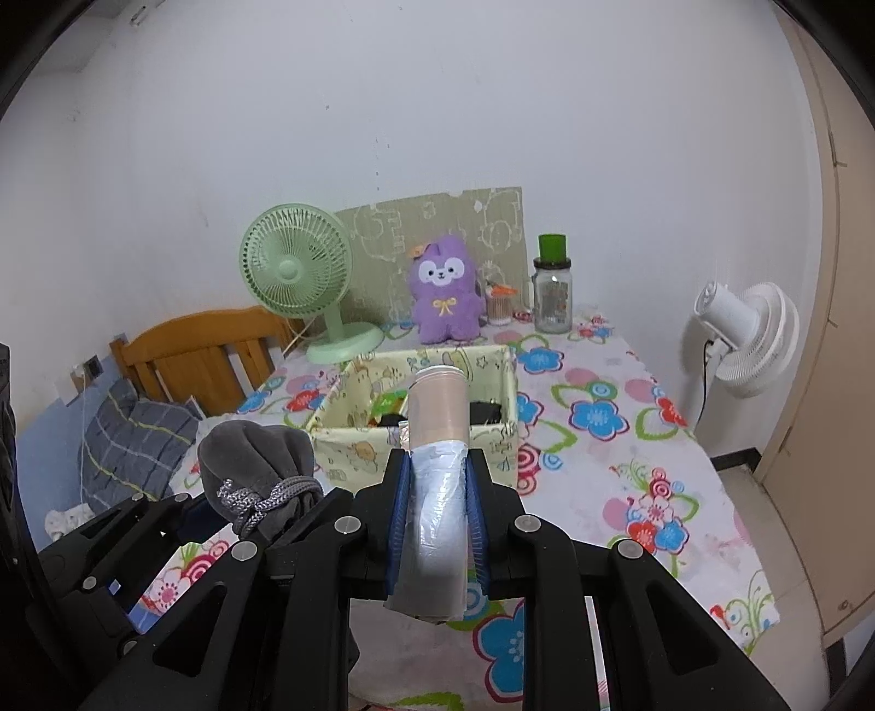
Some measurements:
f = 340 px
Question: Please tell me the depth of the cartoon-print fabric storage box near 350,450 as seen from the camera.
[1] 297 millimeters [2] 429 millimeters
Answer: 1

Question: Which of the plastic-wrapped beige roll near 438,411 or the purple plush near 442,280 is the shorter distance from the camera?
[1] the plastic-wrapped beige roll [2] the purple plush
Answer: 1

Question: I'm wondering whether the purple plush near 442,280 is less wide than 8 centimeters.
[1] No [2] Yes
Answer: 1

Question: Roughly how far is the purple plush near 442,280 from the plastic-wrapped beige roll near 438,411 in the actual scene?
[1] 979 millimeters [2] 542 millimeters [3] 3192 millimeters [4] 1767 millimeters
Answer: 2

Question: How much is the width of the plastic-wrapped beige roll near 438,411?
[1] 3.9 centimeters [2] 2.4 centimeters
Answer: 2

